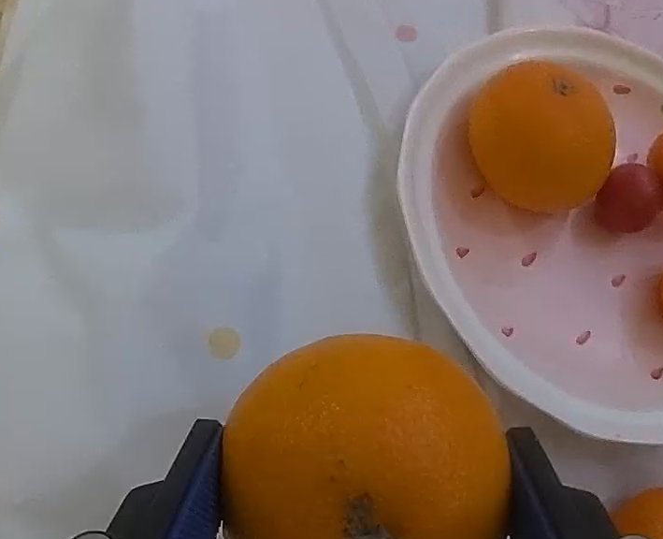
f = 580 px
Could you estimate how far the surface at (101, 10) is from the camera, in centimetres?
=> About 23.4 cm
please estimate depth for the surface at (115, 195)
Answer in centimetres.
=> About 20.2 cm
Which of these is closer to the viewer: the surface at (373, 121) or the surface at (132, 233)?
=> The surface at (132, 233)
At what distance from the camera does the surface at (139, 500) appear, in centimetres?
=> About 8.7 cm
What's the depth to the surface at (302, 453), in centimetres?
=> About 9.2 cm
